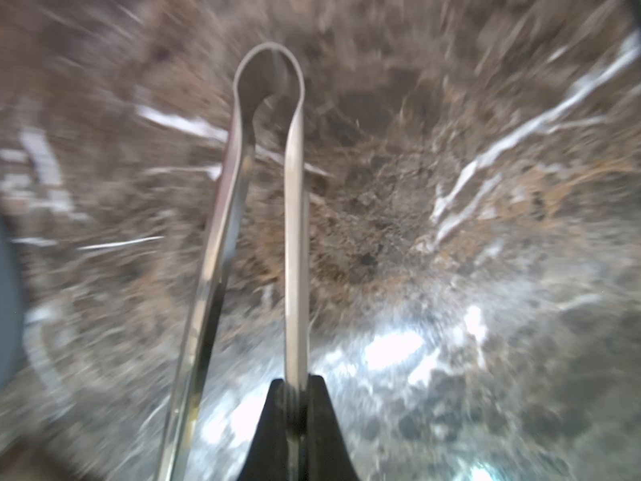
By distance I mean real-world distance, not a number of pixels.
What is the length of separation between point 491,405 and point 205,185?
0.16 meters

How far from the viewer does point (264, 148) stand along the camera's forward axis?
113mm

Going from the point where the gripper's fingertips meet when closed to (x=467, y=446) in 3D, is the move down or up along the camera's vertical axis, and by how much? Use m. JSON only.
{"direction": "down", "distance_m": 0.040}

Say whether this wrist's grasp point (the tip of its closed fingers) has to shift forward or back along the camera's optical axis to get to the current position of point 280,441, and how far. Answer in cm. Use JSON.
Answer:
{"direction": "back", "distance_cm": 3.0}

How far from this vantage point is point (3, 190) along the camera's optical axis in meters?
0.12

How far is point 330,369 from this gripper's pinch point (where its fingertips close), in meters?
0.04

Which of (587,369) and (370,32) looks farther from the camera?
(587,369)

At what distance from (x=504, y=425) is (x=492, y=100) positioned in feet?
0.43

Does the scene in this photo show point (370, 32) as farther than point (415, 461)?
No

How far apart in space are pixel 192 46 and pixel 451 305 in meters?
0.15

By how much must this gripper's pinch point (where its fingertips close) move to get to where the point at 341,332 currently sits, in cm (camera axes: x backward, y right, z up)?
(-3.0, 1.7, 1.1)

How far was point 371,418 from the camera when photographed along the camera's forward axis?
131 mm

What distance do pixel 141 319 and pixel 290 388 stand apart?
89mm

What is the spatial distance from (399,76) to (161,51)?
0.10 metres

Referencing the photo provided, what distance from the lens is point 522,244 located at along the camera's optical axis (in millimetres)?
119

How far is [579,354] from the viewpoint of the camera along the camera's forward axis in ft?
0.41

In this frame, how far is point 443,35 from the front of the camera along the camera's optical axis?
4.24 inches

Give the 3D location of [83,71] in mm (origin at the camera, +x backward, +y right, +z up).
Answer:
(-108, -104, 69)

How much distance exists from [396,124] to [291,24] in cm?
5.6

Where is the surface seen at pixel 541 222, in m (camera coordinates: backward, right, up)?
(-0.118, 0.089, 0.007)

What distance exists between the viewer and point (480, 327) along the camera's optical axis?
0.12 metres

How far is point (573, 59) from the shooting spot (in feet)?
0.36

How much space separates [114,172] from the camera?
114 millimetres

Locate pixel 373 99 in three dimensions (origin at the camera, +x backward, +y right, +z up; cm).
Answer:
(-11.1, 2.1, 5.3)
